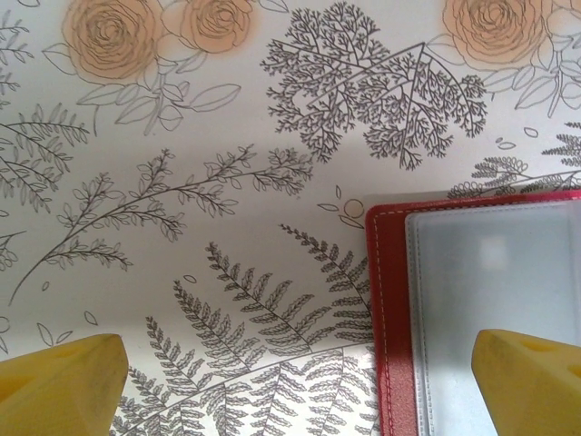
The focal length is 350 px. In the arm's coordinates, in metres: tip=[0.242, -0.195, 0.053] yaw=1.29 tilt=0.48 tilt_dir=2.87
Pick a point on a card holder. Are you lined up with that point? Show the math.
Card holder: pixel (386, 300)
Going straight down, the gripper lands at: (300, 312)
Error right in the image ≈ 0.032 m
Error up in the image ≈ 0.005 m
Image right, in the arm's axes = (cos(yaw), sin(yaw)) = (cos(1.29), sin(1.29)) = (0.277, 0.961)
Image up, in the arm's axes = (-sin(yaw), cos(yaw)) = (-0.961, 0.277)
Move = error right · image right + error up · image up = 0.032 · (0.277, 0.961) + 0.005 · (-0.961, 0.277) = (0.004, 0.032) m
Target = tip + move = (0.242, -0.195) + (0.004, 0.032) = (0.246, -0.163) m
Length of the move = √(0.004² + 0.032²) = 0.032 m
Lined up (within 0.02 m)? 0.032 ≥ 0.02, so no
